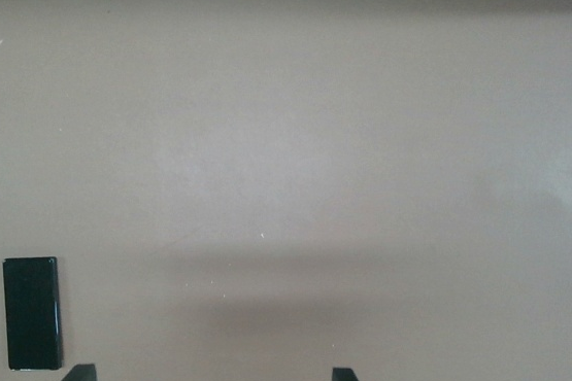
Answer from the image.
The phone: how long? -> 15.6 centimeters
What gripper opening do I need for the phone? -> 7.5 centimeters
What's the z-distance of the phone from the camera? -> 54.2 centimeters
